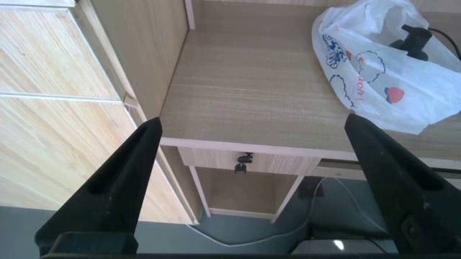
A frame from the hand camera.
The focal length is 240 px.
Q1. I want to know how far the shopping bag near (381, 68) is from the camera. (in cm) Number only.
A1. 37.5

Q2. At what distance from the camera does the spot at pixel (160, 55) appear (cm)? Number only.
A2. 42.3

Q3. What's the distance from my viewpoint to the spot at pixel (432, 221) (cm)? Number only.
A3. 7.3

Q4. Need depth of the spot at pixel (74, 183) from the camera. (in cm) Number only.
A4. 62.0

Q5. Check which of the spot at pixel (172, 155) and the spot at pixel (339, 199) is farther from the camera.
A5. spot at pixel (339, 199)

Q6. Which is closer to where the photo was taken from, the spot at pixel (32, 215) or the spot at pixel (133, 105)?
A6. spot at pixel (133, 105)

